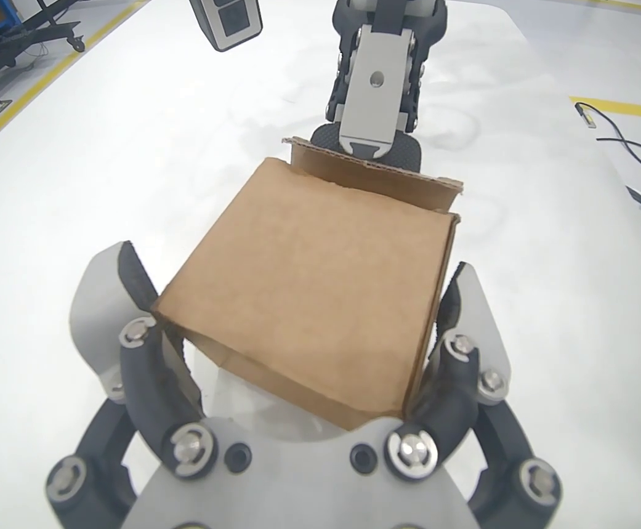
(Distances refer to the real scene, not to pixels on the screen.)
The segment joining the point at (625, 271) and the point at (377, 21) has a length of 23cm.
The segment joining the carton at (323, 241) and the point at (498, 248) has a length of 16cm.
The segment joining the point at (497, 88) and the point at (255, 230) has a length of 35cm.
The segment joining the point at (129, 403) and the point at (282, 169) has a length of 10cm.
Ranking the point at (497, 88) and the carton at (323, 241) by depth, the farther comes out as the point at (497, 88).
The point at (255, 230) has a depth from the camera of 11cm.
